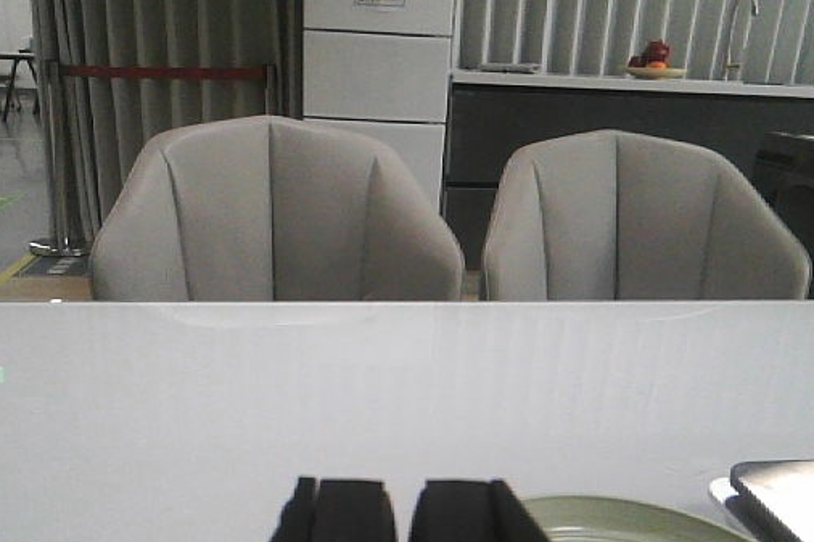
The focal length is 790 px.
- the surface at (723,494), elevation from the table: 2.7cm
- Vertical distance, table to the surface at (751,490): 4.0cm
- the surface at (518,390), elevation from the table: 0.0cm
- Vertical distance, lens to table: 26.6cm
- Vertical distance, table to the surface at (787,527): 4.0cm
